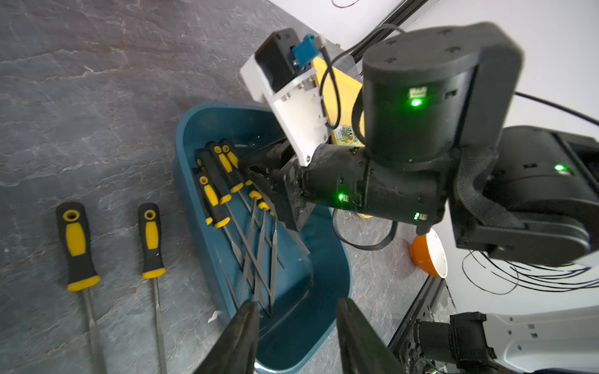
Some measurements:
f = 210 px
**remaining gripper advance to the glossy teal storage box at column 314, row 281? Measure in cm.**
About 14.8 cm.

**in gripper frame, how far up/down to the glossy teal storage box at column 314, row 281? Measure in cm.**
Down by 15.6 cm.

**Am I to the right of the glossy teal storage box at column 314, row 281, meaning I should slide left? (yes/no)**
No

